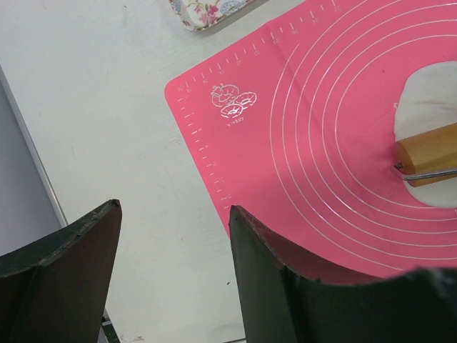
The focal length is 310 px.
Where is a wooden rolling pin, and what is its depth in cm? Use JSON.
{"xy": [451, 146], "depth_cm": 23.4}
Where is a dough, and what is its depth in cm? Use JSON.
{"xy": [443, 98], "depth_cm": 25.7}
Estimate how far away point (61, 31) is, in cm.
37.5
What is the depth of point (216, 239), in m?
0.344
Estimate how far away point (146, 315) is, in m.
0.388
